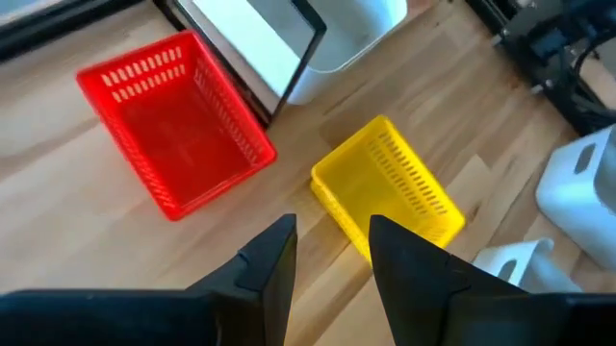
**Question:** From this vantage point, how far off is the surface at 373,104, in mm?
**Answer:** Approximately 413 mm.

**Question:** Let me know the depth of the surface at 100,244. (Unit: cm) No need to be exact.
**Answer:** Depth: 28 cm.

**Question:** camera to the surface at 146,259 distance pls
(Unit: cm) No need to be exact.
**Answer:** It's 29 cm away.

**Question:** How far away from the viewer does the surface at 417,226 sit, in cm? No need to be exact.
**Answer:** Maybe 38 cm.

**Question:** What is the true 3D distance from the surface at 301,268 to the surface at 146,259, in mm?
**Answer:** Roughly 153 mm in a straight line.

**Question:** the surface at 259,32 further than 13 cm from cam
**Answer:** Yes

